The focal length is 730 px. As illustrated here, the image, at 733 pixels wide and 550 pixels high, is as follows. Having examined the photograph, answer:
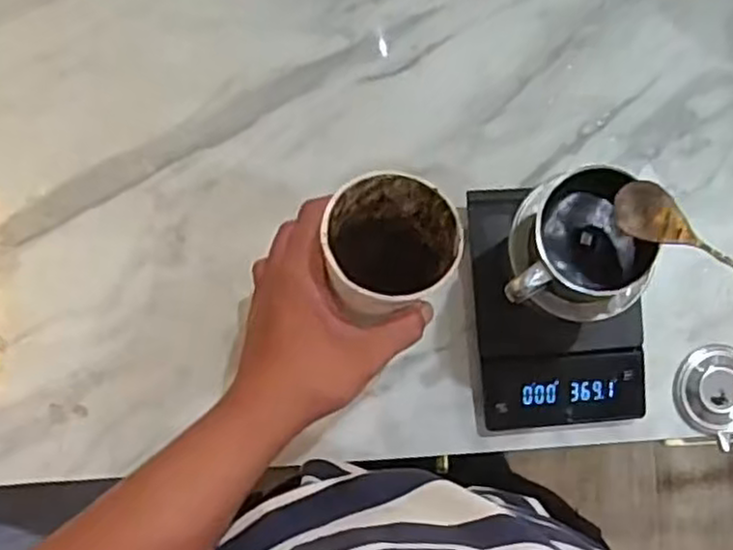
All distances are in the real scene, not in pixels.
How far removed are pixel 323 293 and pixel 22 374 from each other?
270 millimetres

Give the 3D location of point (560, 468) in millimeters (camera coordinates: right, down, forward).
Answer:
(370, 369, 1311)

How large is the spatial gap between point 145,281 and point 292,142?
150mm

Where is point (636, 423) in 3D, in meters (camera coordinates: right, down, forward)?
(0.217, 0.118, 0.545)

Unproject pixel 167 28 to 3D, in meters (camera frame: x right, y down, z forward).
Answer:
(-0.135, -0.172, 0.627)

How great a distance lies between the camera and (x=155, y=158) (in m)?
0.614

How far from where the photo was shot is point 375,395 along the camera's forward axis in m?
0.571

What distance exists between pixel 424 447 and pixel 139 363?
218 millimetres

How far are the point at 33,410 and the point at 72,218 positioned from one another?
14.2 centimetres

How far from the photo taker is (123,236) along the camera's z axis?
60.1cm

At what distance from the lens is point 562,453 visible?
1314 millimetres

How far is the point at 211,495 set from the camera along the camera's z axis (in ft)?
1.322

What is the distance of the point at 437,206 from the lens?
45.1cm

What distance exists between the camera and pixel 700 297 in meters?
0.560

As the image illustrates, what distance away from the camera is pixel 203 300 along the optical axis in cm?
58.5

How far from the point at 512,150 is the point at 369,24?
143 mm

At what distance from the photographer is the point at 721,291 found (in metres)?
0.562
